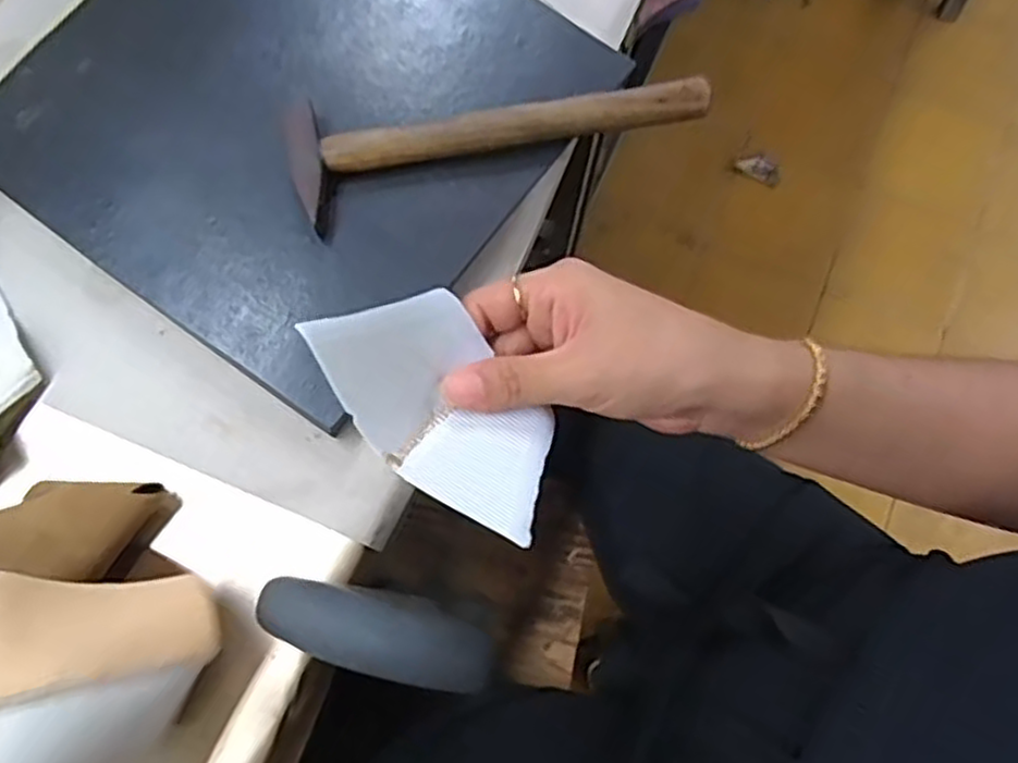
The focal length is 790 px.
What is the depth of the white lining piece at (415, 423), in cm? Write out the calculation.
Endpoints: (340, 316), (527, 548)
Actual size ≈ 11.4 cm
Size in the image = √((527 - 340)² + (548 - 316)²) = 298 px
Distance from the camera = focal length × actual size / size in the image = 790 × 11.4 / 298 = 30.2 cm
